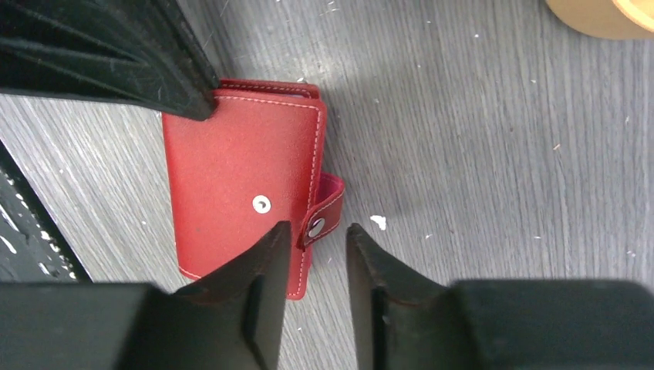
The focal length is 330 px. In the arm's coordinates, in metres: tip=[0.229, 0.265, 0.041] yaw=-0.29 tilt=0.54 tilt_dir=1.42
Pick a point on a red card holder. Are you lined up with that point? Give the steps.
Red card holder: pixel (244, 156)
Spot straight below the gripper: (316, 227)
Offset right in the picture ≈ -0.033 m
Offset up in the picture ≈ 0.031 m
Picture right, in the arm's axes = (cos(yaw), sin(yaw)) = (cos(-0.29), sin(-0.29)) = (0.958, -0.286)
Picture up, in the arm's axes = (-sin(yaw), cos(yaw)) = (0.286, 0.958)
Move = offset right × picture right + offset up × picture up = -0.033 × (0.958, -0.286) + 0.031 × (0.286, 0.958) = (-0.023, 0.039) m
Target = tip + move = (0.229, 0.265) + (-0.023, 0.039) = (0.206, 0.304) m
Length of the move = √((-0.023)² + 0.039²) = 0.045 m
Lined up (within 0.02 m)? 0.045 ≥ 0.02, so no
